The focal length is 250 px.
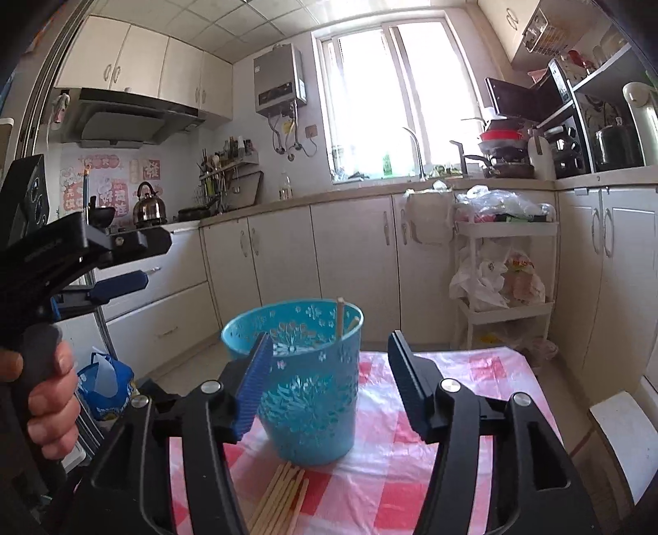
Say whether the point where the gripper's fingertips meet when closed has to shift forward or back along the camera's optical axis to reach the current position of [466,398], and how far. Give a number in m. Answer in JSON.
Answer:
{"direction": "back", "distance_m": 0.062}

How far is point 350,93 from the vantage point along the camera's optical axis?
1.483 m

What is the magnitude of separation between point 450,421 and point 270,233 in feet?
4.053

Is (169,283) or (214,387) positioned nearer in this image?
(214,387)

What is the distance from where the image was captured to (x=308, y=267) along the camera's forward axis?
119.7cm

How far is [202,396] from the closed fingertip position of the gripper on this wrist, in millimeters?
74

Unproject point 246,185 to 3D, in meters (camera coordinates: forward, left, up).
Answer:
(1.706, 0.618, 0.662)

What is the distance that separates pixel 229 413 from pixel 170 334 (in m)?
1.394

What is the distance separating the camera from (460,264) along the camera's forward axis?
832mm

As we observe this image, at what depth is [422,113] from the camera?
135.9 centimetres

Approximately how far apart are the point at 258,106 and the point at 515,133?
1.615 metres

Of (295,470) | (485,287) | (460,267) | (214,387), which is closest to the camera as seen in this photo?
(214,387)

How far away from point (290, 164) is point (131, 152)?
123.5cm

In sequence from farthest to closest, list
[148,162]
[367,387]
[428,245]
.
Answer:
[148,162] → [428,245] → [367,387]

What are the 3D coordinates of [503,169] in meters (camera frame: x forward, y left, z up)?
(0.808, -0.724, 0.444)

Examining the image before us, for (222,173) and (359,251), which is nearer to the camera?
(359,251)

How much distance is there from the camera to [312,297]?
1.232 metres

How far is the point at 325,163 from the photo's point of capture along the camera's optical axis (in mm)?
1577

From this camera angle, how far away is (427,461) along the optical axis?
0.656 feet

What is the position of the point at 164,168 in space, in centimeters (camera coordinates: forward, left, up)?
(154.5, 130.4, 84.0)

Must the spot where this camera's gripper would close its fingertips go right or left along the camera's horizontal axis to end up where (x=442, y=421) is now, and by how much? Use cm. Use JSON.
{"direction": "right", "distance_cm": 3.4}

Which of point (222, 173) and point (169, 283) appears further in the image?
point (222, 173)

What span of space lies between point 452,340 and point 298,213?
0.879m

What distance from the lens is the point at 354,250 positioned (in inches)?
43.25

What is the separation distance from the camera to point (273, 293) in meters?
1.305

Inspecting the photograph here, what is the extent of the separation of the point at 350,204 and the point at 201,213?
112.2 centimetres

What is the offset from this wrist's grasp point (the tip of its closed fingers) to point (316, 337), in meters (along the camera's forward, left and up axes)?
(0.167, 0.019, -0.037)
